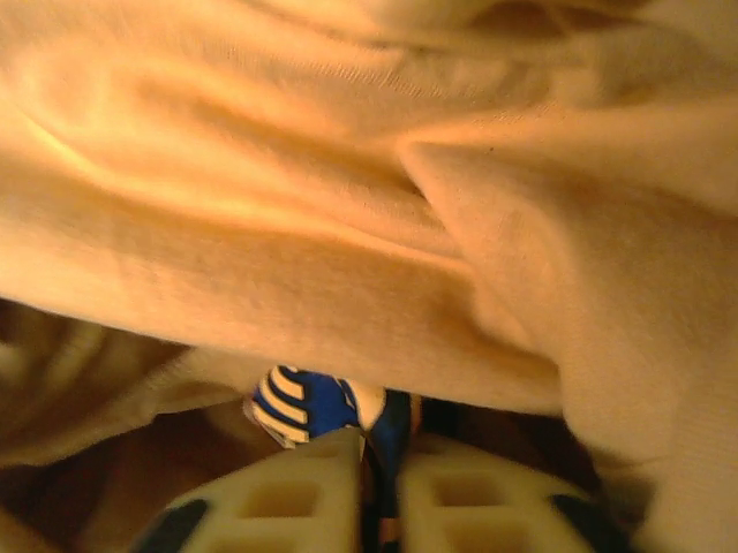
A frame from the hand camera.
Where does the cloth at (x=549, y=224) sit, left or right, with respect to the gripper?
Right, no doubt.
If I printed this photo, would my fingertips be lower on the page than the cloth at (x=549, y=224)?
Yes.
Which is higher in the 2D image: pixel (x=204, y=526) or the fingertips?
In the 2D image, the fingertips appear higher than pixel (x=204, y=526).
